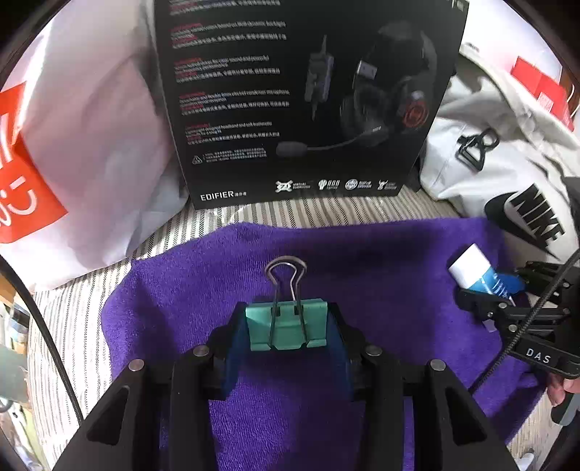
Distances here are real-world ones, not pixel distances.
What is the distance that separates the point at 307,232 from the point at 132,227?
129 millimetres

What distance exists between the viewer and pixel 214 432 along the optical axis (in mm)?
96

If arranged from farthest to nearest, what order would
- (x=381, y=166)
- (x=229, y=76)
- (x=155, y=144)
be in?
(x=381, y=166), (x=155, y=144), (x=229, y=76)

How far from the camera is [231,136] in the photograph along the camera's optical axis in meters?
0.135

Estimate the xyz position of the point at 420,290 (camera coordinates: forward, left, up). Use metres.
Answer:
(0.154, -0.107, -0.031)

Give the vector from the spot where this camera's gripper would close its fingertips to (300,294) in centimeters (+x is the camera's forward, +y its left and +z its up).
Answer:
(1.2, -0.9, 0.7)

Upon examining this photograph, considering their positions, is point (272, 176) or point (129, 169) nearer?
point (129, 169)

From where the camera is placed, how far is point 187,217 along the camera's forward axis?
18.3 centimetres

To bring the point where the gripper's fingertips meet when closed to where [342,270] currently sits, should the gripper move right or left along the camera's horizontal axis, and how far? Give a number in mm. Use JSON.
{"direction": "right", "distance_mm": 38}

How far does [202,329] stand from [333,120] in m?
0.165

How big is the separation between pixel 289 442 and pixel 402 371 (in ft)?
0.285

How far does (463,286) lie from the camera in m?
0.146

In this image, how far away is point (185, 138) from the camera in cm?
12.7

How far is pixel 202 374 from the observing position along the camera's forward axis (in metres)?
0.065

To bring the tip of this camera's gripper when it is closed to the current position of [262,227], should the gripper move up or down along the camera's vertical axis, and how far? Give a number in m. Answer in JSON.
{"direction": "up", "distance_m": 0.050}

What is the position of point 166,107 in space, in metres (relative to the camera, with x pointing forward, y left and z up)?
(0.103, 0.076, 0.091)

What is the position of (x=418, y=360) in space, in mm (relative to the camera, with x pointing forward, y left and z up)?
(126, -94, -78)

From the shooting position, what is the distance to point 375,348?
0.074 metres

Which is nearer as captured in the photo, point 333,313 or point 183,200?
point 333,313

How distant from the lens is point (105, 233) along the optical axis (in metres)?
0.117

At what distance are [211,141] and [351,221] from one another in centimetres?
13.5

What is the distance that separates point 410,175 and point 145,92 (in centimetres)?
27.6

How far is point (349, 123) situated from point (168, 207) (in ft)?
0.515

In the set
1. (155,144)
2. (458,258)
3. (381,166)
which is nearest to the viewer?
(155,144)

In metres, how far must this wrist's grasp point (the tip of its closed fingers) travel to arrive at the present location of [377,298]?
0.068

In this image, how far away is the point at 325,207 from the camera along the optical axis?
20.0 cm
